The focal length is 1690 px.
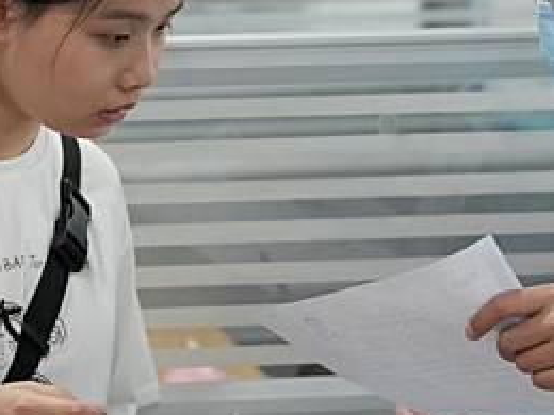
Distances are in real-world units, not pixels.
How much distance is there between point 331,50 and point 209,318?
0.38 meters

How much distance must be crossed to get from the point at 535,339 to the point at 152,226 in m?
0.74

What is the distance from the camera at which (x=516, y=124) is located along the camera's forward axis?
2.16 meters

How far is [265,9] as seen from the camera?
518 cm

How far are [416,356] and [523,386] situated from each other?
106 millimetres

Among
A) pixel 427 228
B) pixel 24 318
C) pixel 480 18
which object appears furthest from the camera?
pixel 480 18

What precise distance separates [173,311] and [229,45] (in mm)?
347

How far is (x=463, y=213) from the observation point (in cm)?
213

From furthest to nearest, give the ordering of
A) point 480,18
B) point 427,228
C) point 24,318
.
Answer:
point 480,18 > point 427,228 > point 24,318

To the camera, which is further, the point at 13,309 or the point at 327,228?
the point at 327,228

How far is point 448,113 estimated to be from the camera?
2149 millimetres

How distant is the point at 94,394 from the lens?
1722 mm

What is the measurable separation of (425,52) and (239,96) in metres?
0.24

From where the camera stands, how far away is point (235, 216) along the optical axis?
2136 millimetres

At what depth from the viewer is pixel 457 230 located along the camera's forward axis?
83.3 inches

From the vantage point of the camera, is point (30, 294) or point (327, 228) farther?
point (327, 228)

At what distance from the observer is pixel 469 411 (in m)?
1.64

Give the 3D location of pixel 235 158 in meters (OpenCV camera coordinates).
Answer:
(-0.05, -0.06, 2.13)

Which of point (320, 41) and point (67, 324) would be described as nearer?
point (67, 324)

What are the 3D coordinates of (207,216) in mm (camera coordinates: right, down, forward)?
(-87, 11, 2134)

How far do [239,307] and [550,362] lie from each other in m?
0.69

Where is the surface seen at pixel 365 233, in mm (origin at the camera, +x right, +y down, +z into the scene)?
(110, 32, 2114)

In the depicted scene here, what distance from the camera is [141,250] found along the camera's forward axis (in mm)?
2127
